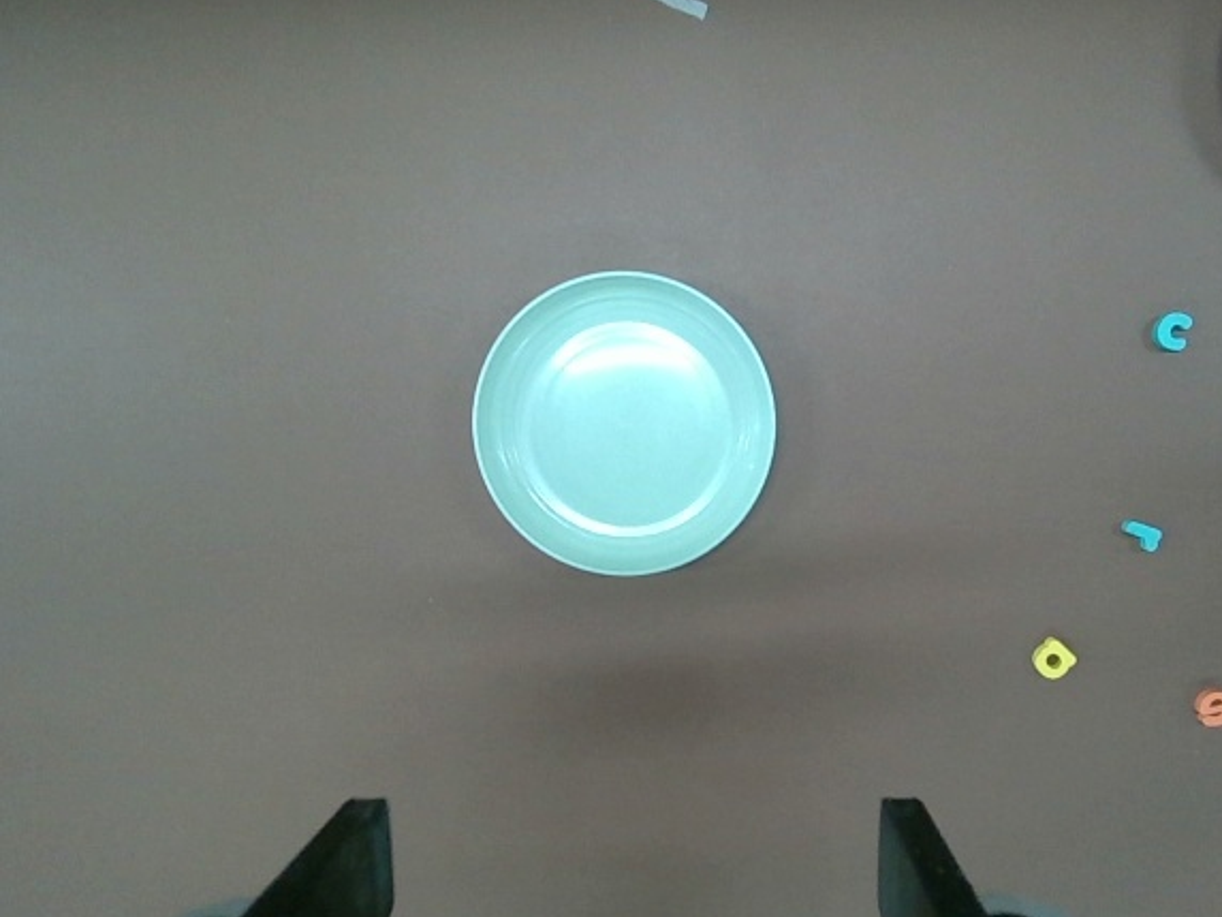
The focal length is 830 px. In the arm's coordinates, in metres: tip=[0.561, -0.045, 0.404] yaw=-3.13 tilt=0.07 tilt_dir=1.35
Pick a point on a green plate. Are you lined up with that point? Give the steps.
Green plate: pixel (624, 398)
Spot straight below the gripper: (685, 500)
Offset right in the image ≈ -0.039 m
Offset up in the image ≈ 0.068 m
Image right, in the arm's axes = (cos(yaw), sin(yaw)) = (cos(-3.13), sin(-3.13)) = (-1.000, -0.012)
Image up, in the arm's axes = (-sin(yaw), cos(yaw)) = (0.012, -1.000)
Move = offset right × image right + offset up × image up = -0.039 × (-1.000, -0.012) + 0.068 × (0.012, -1.000) = (0.040, -0.068) m
Target = tip + move = (0.561, -0.045) + (0.040, -0.068) = (0.601, -0.113) m
Distance to move = √(0.040² + (-0.068)²) = 0.079 m
Lined up (within 0.02 m)? 0.079 ≥ 0.02, so no
